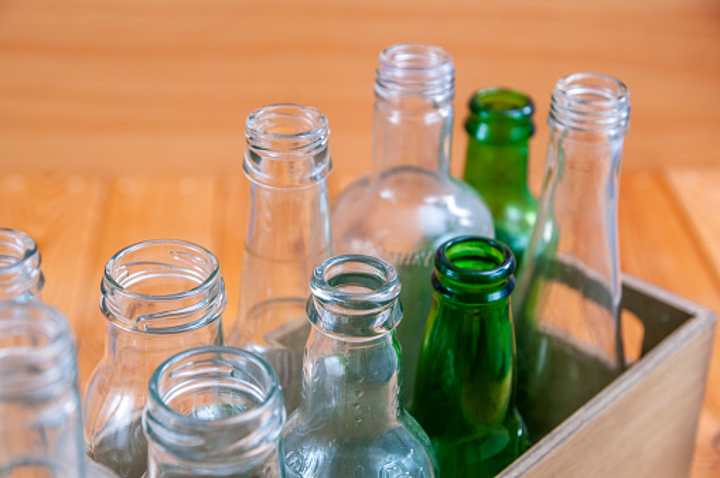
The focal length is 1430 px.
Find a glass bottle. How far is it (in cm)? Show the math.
Location: (573, 258)
Edges: (542, 436), (593, 74)
Span in pixels = √((593 − 542)² + (436 − 74)²) = 366 px
Real span ≈ 14.2 cm
Distance from the camera = focal length × real span ÷ span in pixels = 1430 × 14.2 ÷ 366 = 55.5 cm
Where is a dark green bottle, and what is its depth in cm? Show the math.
Location: (502, 161)
Edges: (492, 88), (518, 263)
Span in pixels = √((518 − 492)² + (263 − 88)²) = 177 px
Real span ≈ 7.3 cm
Distance from the camera = focal length × real span ÷ span in pixels = 1430 × 7.3 ÷ 177 = 59.0 cm
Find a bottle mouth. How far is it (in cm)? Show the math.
Location: (215, 406)
Edges: (147, 403), (283, 407)
Span in pixels = √((283 − 147)² + (407 − 403)²) = 136 px
Real span ≈ 3.8 cm
Distance from the camera = focal length × real span ÷ span in pixels = 1430 × 3.8 ÷ 136 = 40.0 cm
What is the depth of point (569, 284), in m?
0.558
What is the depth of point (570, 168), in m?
0.531
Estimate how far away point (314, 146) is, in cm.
47.1
